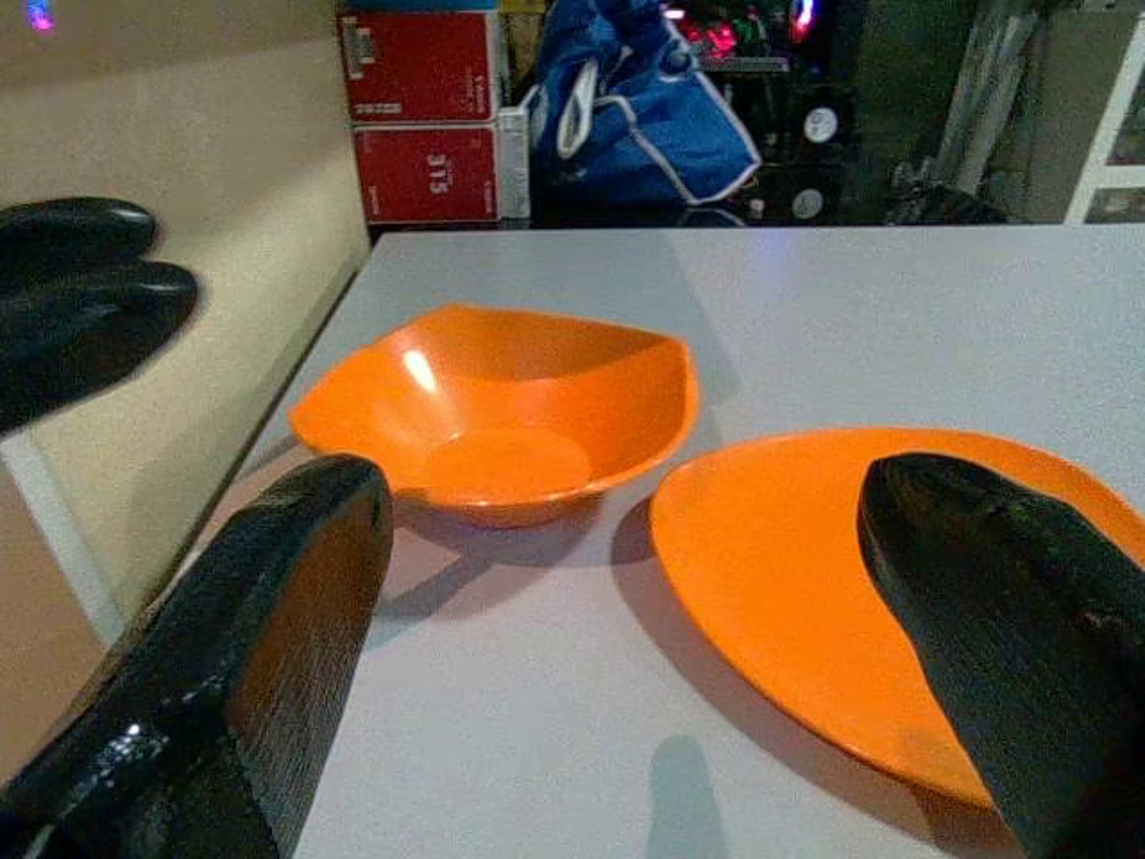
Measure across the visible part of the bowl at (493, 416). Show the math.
True size ≈ 18.0 cm
Endpoints: (310, 391), (682, 442)
Size in pixels = sqrt((682 - 310)^2 + (442 - 391)^2) = 375 px
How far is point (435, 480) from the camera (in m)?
0.378
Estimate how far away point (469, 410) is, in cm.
42.1
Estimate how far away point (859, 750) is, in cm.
22.6
